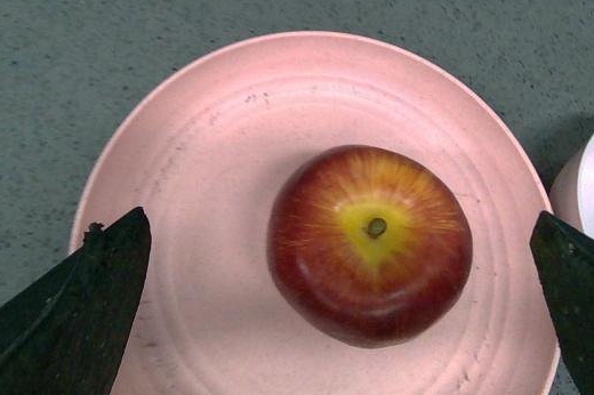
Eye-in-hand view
In the pointing direction, the distance still to close between the jaws and the apple is 2 inches.
The distance between the camera and the plate at pixel (x=205, y=153) comes out to 9 inches.
Taken left-right from the claw, the plate at pixel (x=205, y=153) is located 2 inches to the left.
From the hand's current position, the apple is to the right.
